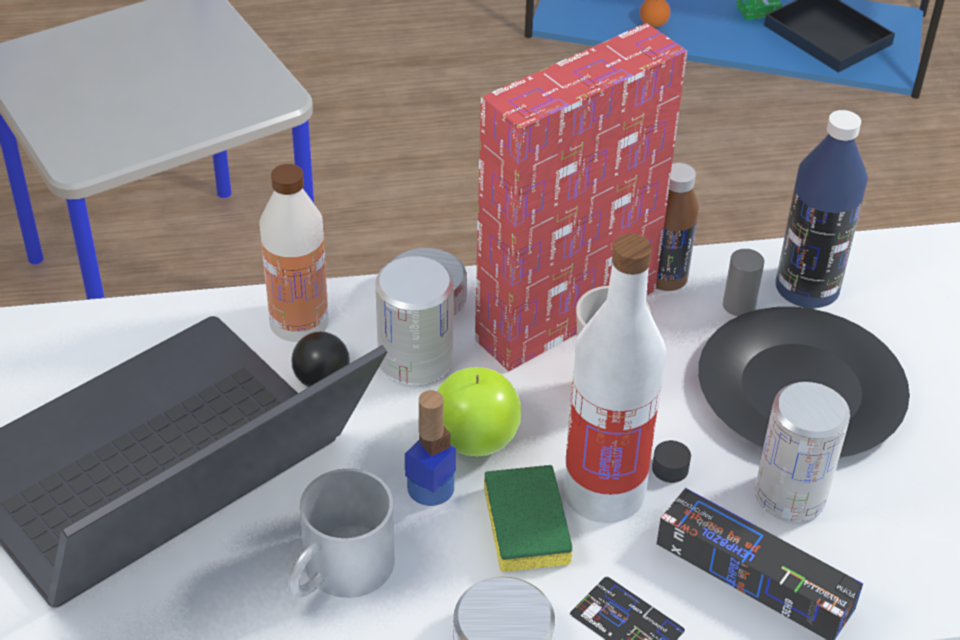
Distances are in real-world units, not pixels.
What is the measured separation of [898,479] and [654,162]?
1.229 feet

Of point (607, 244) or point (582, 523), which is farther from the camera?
point (607, 244)

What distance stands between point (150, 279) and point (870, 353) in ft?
5.45

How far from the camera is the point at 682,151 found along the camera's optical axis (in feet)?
10.55

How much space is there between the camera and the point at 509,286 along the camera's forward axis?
4.911 feet

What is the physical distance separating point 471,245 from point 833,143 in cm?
151.2

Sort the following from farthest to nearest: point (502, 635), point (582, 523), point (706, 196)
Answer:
point (706, 196) → point (582, 523) → point (502, 635)

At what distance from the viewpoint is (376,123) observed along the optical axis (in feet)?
10.70

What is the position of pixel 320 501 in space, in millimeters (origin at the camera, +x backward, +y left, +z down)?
(-1389, 139, 158)

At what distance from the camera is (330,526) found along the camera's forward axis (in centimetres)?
142.1

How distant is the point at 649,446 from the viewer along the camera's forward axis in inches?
54.90

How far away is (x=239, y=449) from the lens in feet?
4.26

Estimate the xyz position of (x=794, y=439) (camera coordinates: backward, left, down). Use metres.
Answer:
(-1.370, -0.270, 0.103)

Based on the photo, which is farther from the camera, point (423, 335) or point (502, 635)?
point (423, 335)

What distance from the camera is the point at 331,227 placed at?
3027 mm

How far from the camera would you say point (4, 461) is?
1.46 m

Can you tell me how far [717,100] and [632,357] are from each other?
6.980 feet
